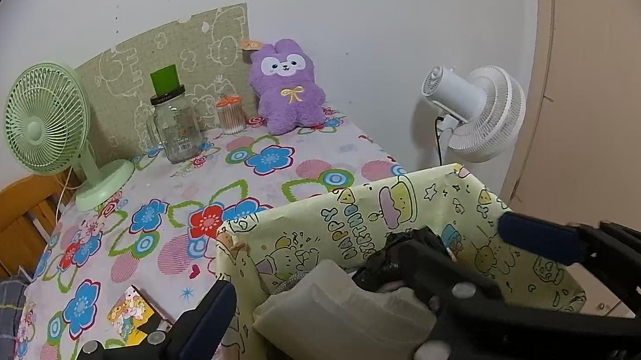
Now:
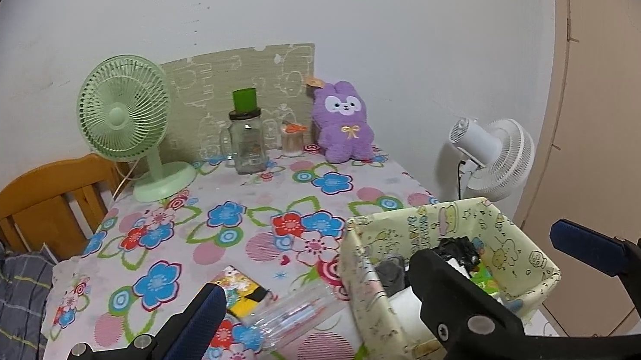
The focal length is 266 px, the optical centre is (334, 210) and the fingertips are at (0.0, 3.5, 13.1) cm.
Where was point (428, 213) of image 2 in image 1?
[358, 199]
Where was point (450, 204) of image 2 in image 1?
[398, 181]
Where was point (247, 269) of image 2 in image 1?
[155, 287]
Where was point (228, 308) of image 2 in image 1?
[123, 342]
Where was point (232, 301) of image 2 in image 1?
[125, 333]
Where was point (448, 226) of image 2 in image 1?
[400, 214]
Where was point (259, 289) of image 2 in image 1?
[154, 316]
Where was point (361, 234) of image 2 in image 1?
[243, 246]
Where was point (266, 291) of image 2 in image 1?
[160, 320]
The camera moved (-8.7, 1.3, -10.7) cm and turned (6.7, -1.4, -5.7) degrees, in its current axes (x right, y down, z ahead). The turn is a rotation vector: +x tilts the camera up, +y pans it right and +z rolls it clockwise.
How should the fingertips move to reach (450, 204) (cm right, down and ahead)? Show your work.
In image 1: (398, 181)
Lens distortion: too large to triangulate
Depth by eye ≈ 29.8 cm
Right of the camera ≈ 13.9 cm
Down from the camera ≈ -0.7 cm
Offset = (right, down, depth) − fingertips = (13.9, -0.7, 29.8) − (0.0, 3.5, 13.1) = (13.9, -4.2, 16.7) cm
Is that point where the fingertips would close? no
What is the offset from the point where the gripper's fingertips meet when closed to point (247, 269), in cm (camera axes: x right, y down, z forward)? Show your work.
In image 1: (155, 287)
Lens distortion: too large to triangulate
Depth by eye ≈ 34.3 cm
Right of the camera ≈ -11.9 cm
Down from the camera ≈ 8.1 cm
Offset = (right, down, depth) − fingertips = (-11.9, 8.1, 34.3) − (0.0, 3.5, 13.1) = (-11.9, 4.6, 21.2) cm
Is that point where the fingertips would close? no
